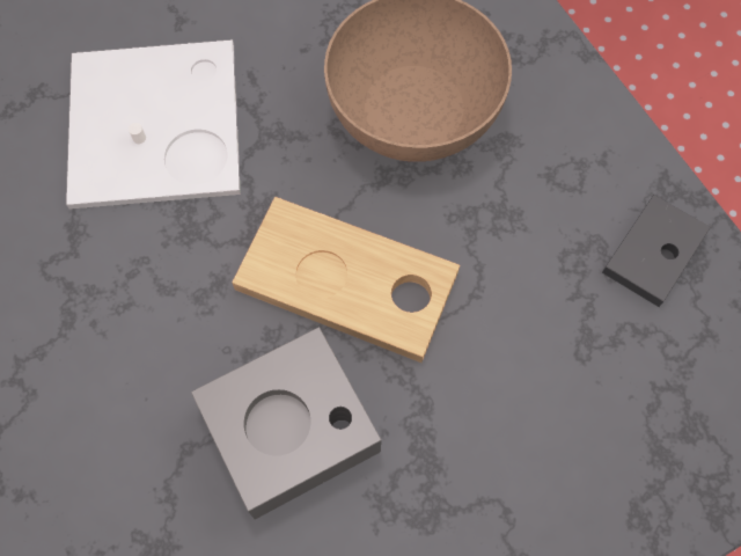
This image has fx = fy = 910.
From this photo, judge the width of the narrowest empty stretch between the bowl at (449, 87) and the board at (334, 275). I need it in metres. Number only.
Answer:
0.061
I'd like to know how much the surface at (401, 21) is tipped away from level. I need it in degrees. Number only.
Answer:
67
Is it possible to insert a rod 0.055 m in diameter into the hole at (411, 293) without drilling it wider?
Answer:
no
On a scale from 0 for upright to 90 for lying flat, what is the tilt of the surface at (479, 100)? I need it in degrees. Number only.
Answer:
43
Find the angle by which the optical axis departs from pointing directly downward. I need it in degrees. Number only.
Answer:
22
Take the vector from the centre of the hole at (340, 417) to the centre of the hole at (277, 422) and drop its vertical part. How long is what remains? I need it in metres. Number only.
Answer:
0.044
